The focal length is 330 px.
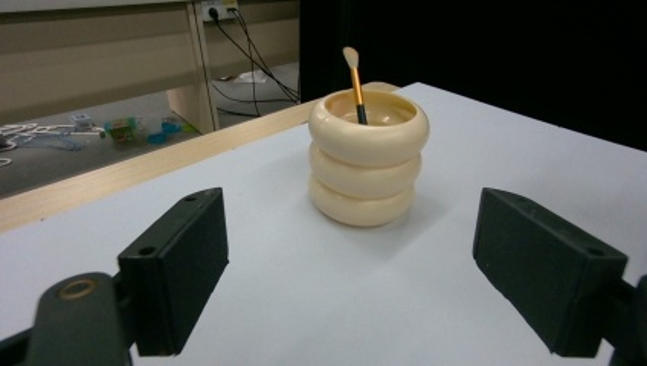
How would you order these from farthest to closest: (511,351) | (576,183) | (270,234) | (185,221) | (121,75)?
(121,75) → (576,183) → (270,234) → (511,351) → (185,221)

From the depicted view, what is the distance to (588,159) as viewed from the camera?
419mm

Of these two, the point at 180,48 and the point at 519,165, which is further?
the point at 180,48

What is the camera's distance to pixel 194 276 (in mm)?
77

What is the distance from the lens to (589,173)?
1.288 feet

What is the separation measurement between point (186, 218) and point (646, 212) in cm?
44.5

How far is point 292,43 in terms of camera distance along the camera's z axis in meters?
1.832

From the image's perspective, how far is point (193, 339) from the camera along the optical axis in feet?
0.703

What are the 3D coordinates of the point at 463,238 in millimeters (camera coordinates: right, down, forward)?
(126, 50, 298)

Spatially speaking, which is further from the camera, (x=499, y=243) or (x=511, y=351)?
(x=511, y=351)

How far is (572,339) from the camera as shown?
69mm

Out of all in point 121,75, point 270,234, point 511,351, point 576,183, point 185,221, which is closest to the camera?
point 185,221

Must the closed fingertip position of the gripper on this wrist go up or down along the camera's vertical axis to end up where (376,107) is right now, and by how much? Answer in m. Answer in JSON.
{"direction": "up", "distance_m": 0.082}

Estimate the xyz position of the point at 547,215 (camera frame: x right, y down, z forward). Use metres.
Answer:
(0.054, 0.008, 0.079)

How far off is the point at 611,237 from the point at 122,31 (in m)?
1.619

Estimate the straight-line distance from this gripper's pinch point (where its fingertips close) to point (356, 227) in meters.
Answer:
0.196

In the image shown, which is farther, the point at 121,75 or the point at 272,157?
the point at 121,75

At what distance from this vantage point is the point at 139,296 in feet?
0.215

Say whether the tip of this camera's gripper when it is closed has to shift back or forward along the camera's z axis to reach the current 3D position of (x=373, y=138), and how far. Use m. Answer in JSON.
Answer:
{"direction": "forward", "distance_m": 0.135}

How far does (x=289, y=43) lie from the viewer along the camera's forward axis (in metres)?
1.822

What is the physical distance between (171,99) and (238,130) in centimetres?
182.0

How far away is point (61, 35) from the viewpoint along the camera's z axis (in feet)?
3.950

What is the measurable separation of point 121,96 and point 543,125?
1.563 meters

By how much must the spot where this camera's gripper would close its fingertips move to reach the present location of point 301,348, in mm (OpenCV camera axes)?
(-24, 99, 99)

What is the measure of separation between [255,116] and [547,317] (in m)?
2.077

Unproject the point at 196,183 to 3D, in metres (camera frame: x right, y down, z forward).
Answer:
(-0.137, 0.000, 0.355)

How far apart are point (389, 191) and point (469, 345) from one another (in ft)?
0.405
